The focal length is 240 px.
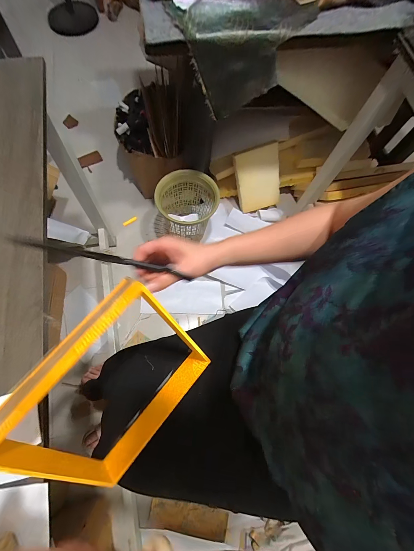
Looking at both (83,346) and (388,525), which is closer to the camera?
(388,525)

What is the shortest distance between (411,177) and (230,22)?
2.292ft

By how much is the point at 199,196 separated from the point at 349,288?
1.04 metres

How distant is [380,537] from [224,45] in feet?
2.99

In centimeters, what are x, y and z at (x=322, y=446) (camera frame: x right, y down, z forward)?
(9.8, 14.9, 20.1)

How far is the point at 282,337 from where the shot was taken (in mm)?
284

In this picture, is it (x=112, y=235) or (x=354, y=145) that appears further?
(x=112, y=235)

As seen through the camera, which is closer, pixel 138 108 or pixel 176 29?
pixel 176 29

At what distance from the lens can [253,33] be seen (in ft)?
2.18

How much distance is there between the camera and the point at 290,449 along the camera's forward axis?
22.7 cm

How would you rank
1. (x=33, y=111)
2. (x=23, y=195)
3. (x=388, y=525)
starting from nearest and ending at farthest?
(x=388, y=525), (x=23, y=195), (x=33, y=111)

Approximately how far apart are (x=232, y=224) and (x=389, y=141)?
0.85 m

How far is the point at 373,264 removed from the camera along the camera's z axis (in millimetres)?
228

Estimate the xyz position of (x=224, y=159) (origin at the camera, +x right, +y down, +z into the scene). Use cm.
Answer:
(7.8, -59.3, 133.3)

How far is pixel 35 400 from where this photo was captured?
21.9 cm

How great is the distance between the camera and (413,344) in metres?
0.17

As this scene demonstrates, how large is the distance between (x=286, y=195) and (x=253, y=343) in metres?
1.26

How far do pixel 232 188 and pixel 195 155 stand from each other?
0.26 m

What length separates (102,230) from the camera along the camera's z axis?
3.394 feet

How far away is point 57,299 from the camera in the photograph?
1014 mm

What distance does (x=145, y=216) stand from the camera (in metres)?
1.32

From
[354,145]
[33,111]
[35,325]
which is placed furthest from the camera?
[354,145]

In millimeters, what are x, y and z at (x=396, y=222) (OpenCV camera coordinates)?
(162, -43, 226)
